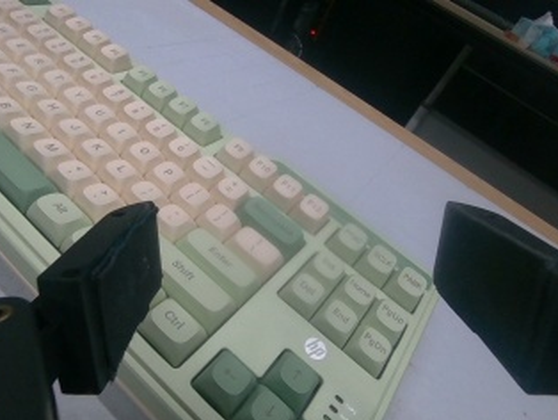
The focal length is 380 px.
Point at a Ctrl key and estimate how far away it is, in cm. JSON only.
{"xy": [169, 328], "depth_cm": 14.3}
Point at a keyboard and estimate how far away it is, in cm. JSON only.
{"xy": [55, 136], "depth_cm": 19.7}
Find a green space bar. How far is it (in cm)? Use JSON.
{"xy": [23, 184], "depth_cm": 16.5}
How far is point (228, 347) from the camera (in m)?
0.153
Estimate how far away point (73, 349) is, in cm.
6.5
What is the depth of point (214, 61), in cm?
39.0
